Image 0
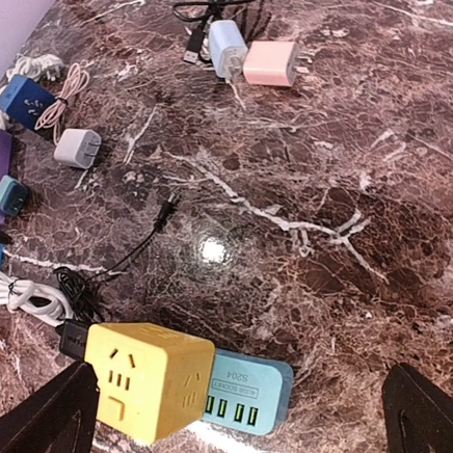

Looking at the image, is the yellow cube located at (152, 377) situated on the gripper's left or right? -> left
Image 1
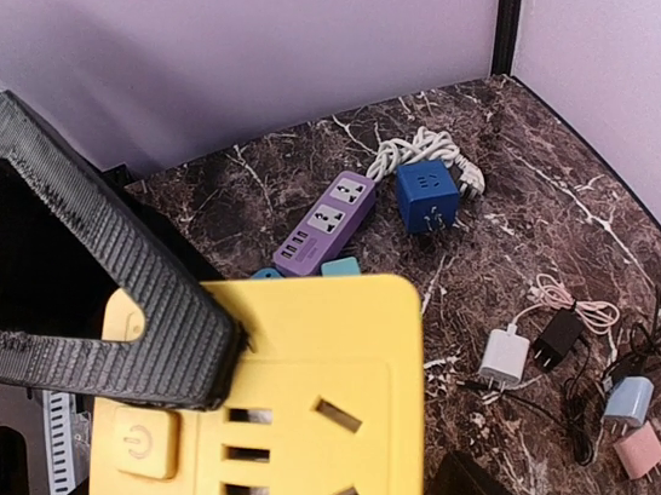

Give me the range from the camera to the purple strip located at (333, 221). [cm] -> 46.8
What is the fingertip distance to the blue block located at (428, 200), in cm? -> 38.9
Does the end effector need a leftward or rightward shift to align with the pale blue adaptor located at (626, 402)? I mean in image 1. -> right
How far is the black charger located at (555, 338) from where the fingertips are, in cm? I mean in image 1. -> 36.6
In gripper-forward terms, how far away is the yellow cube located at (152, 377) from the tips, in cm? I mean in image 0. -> 5.3
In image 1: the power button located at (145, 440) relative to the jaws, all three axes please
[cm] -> 2.5 left; 3.3 up; 1.8 back
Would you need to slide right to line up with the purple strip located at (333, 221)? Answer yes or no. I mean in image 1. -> yes
